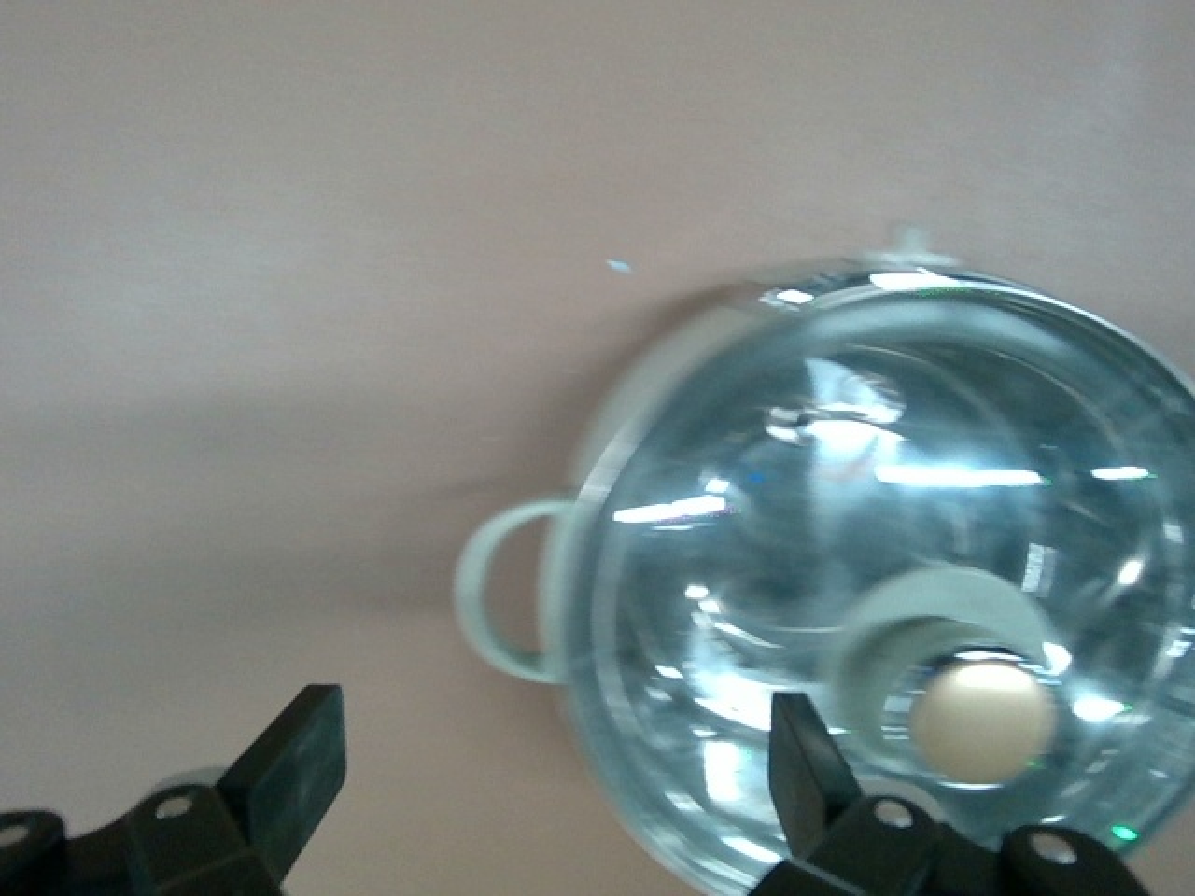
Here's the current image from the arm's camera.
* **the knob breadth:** 3.6 cm.
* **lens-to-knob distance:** 19.3 cm.
